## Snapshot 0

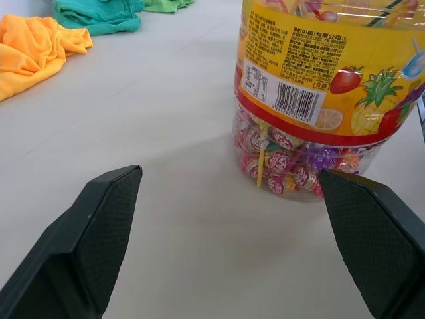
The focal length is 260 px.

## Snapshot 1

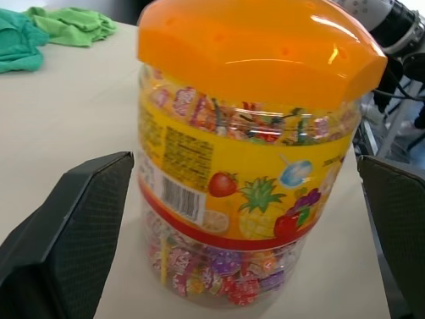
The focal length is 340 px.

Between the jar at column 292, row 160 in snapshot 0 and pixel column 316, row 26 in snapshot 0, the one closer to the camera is pixel column 316, row 26 in snapshot 0.
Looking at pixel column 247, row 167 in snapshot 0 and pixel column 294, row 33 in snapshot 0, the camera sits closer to pixel column 294, row 33 in snapshot 0.
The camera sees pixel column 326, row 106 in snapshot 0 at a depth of 14.4 cm.
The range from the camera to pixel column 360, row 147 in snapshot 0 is 16.1 cm.
